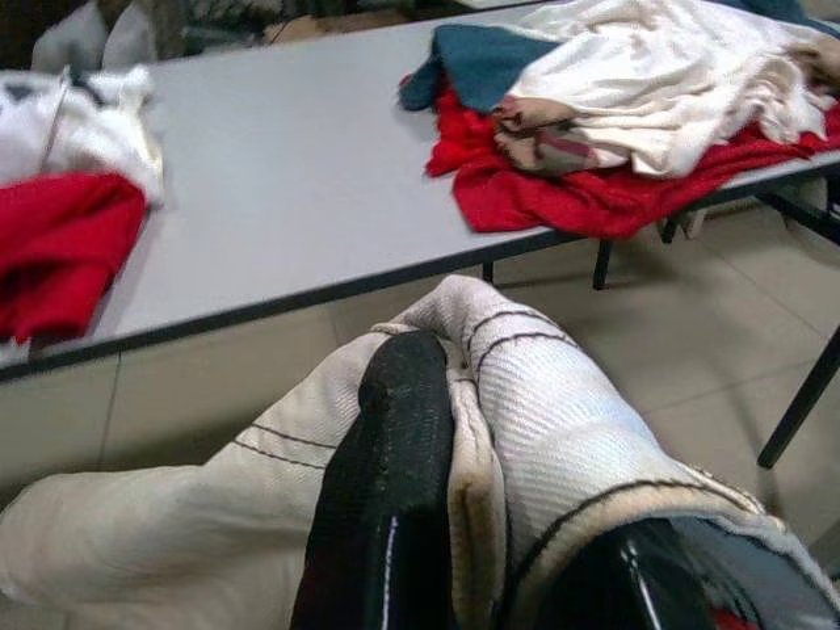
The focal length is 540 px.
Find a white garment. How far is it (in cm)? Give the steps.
Position in the image: (663, 79)
Edges: (512, 88), (806, 88)
Size in pixels = 806 - 512 = 294 px
Real size ~ 27.2 cm
Distance from the camera = focal length * real size / size in pixels = 540 * 27.2 / 294 = 50.0 cm
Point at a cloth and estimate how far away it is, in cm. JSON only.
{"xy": [54, 130], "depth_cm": 48.4}
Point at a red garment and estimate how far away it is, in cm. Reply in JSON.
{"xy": [68, 226], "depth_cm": 39.8}
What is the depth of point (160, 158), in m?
0.522
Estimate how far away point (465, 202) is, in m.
0.447
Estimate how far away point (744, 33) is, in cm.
57.0
